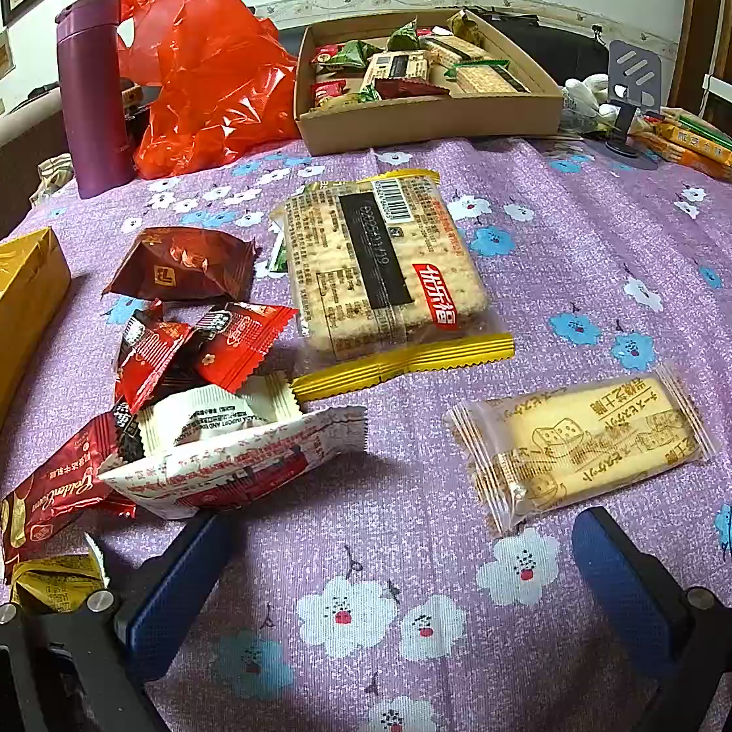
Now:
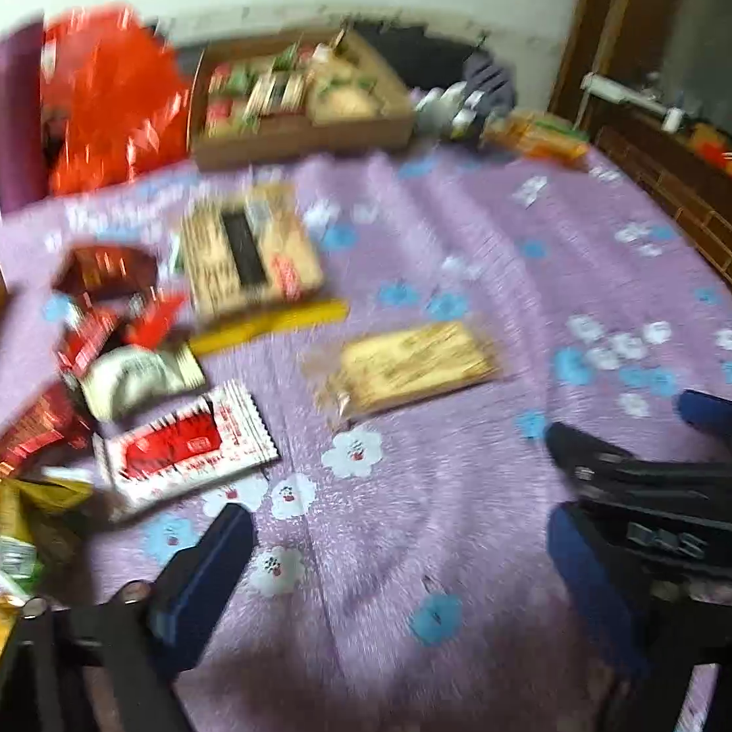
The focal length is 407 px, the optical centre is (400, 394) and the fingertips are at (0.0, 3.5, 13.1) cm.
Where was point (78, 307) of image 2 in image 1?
[144, 314]
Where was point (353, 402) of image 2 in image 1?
[532, 497]
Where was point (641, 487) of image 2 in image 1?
out of view
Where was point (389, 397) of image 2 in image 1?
[578, 491]
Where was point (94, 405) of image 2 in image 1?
[151, 460]
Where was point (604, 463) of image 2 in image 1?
out of view
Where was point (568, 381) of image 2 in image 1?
out of view
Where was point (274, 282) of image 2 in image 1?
[417, 300]
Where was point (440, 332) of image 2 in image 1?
[636, 393]
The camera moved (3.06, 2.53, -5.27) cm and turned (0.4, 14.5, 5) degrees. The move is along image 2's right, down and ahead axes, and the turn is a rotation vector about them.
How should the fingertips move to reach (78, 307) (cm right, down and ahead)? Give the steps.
In image 1: (144, 314)
Lens distortion: too large to triangulate
Estimated depth ≈ 16.0 cm
Right of the camera ≈ -16.9 cm
Down from the camera ≈ -4.6 cm
Offset = (right, down, depth) - fingertips = (-16.9, -4.6, 16.0) - (0.0, 3.5, 13.1) = (-16.9, -8.1, 2.9) cm
Would closing now pinch that exact spot? no
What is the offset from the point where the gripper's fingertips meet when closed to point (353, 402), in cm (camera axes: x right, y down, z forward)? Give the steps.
In image 1: (532, 497)
Lens distortion: small
With the camera's turn undone = (532, 497) rotated by (-0.4, -14.5, -5) degrees = (433, 488)
Parallax in y = 488 - 402 = 86 px
Pixels from centre = 488 - 394 = 94 px
Depth = (focal length · move down - pixels from centre · move ahead) / parallax = (407 · 2.53 - 94 · (-5.27)) / 86 = (1029.71 - (-495.38)) / 86 = 1525.09 / 86 = 17.7 cm
Right of the camera = (x - centre x) · depth / focal length = (353 - 400) · 17.7 / 407 = -2.0 cm
Down from the camera = (y - centre y) · depth / focal length = (402 - 394) · 17.7 / 407 = 0.3 cm
Offset = (right, down, depth) - fingertips = (-2.0, 0.3, 17.7) - (0.0, 3.5, 13.1) = (-2.0, -3.2, 4.6) cm
Would closing now pinch that exact spot? no
